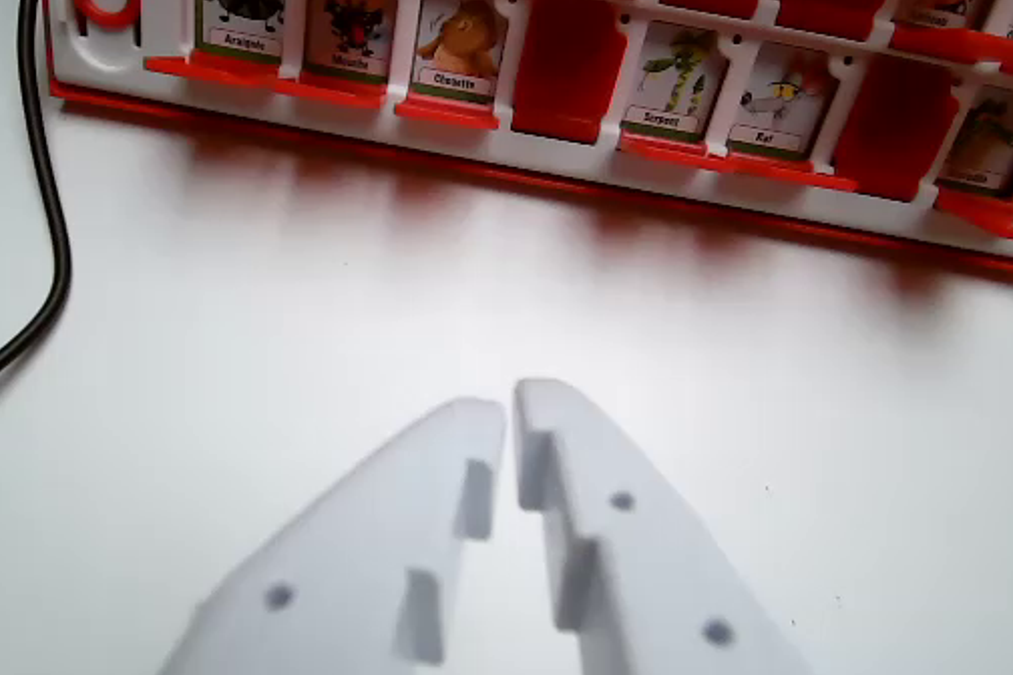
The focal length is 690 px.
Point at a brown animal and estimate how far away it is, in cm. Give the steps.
Pixel: (465, 41)
Edge pixels: (437, 36), (498, 40)
Size in the image = sqrt((498 - 437)^2 + (40 - 36)^2) = 61 px
Real size ≈ 1.7 cm
Depth = focal length * real size / size in the image = 690 * 1.7 / 61 = 19.2 cm
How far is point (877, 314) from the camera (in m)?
0.214
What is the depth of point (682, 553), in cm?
6.9
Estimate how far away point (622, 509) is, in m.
0.078
